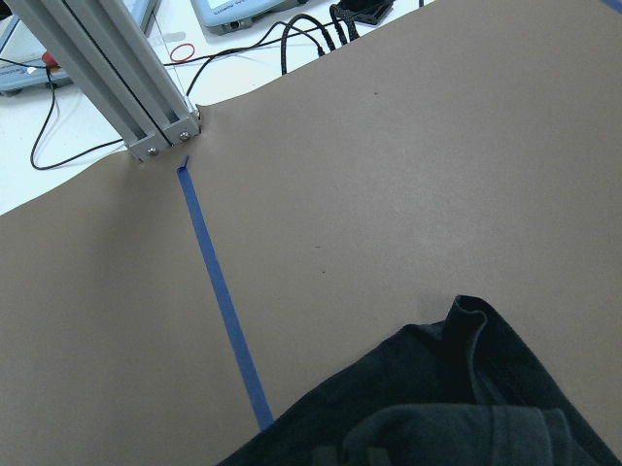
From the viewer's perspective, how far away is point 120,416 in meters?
0.301

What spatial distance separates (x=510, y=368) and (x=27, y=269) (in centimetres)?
38.7

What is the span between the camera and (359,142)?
0.375 metres

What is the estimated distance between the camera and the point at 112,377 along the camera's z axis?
31.8 cm

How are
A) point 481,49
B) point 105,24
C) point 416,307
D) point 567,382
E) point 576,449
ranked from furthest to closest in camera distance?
point 481,49
point 105,24
point 416,307
point 567,382
point 576,449

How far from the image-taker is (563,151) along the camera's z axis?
1.062 ft

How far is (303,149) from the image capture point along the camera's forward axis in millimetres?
385

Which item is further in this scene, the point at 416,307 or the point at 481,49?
the point at 481,49

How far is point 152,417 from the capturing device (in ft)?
0.969

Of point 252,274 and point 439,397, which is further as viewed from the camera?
point 252,274

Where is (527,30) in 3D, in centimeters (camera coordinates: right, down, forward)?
(18.9, -17.7, 39.4)

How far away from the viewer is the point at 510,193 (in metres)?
0.317

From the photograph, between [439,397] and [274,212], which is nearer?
[439,397]

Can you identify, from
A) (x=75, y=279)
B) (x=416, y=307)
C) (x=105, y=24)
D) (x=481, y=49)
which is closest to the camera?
(x=416, y=307)

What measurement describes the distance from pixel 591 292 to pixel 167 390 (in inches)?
10.89

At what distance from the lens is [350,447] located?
0.798ft

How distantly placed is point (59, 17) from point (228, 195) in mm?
170

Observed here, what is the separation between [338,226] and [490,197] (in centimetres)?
11.0

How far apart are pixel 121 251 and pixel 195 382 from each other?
0.137m

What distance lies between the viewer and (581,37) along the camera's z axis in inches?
14.74

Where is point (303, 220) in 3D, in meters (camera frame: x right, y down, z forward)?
(-0.007, -0.008, 0.347)

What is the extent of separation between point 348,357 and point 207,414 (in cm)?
9.7

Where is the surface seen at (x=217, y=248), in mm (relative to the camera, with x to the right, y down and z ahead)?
(-75, 13, 353)
